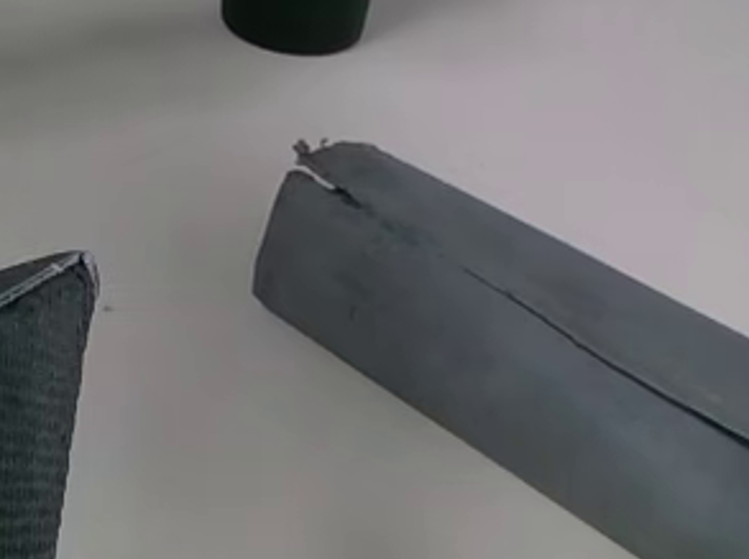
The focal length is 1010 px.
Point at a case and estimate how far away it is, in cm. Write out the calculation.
Position in the image: (566, 379)
Edges: (500, 463), (625, 276)
Apparent span = √((625 − 500)² + (463 − 276)²) = 225 px
Actual span ≈ 5.4 cm
Depth = focal length × actual span ÷ apparent span = 1010 × 5.4 ÷ 225 = 24.2 cm
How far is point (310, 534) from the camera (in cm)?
21.1
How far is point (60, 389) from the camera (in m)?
0.09
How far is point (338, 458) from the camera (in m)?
0.23
